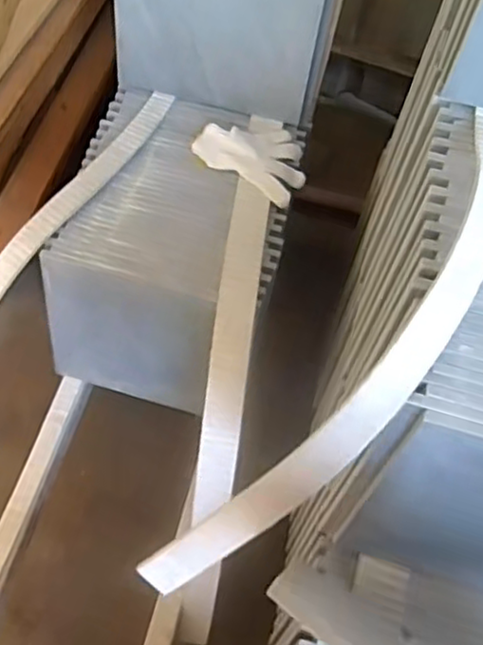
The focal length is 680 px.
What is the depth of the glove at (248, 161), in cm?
104.4
